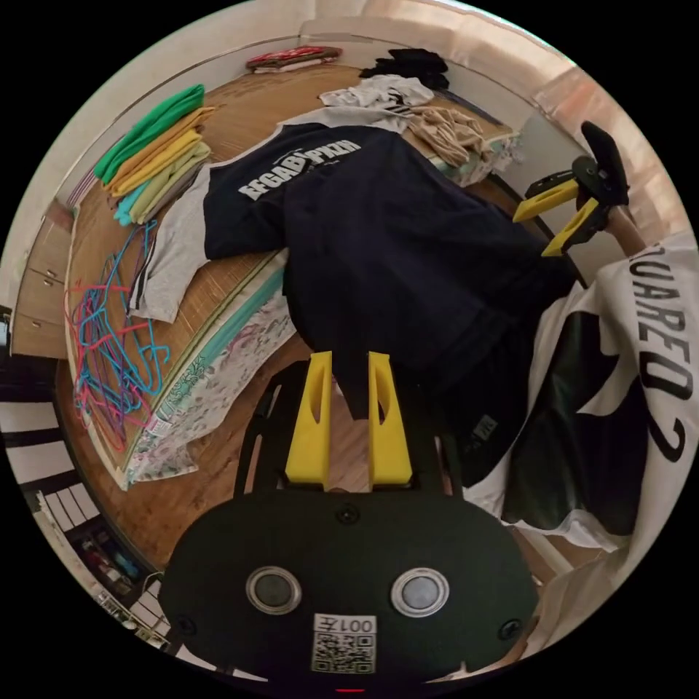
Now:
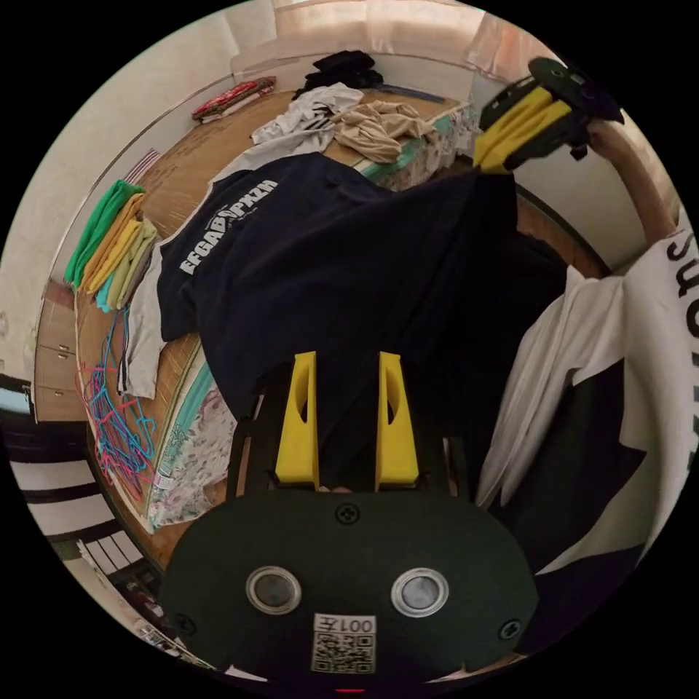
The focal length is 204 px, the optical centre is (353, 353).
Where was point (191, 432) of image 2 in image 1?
[210, 369]
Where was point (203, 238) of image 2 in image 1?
[271, 171]
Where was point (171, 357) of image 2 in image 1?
[211, 279]
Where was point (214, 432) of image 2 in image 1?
[229, 375]
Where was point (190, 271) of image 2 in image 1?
[254, 196]
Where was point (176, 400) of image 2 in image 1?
[208, 328]
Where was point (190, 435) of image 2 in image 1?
[208, 372]
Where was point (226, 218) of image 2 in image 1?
[307, 160]
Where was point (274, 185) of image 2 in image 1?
[357, 147]
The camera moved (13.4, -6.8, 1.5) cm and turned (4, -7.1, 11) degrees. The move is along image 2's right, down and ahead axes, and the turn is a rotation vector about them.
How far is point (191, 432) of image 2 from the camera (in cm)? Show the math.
In image 1: (210, 369)
Lens distortion: too large to triangulate
Estimated depth ≈ 33.0 cm
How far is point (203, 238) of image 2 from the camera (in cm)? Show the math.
In image 1: (271, 171)
Lens distortion: too large to triangulate
Estimated depth ≈ 33.8 cm
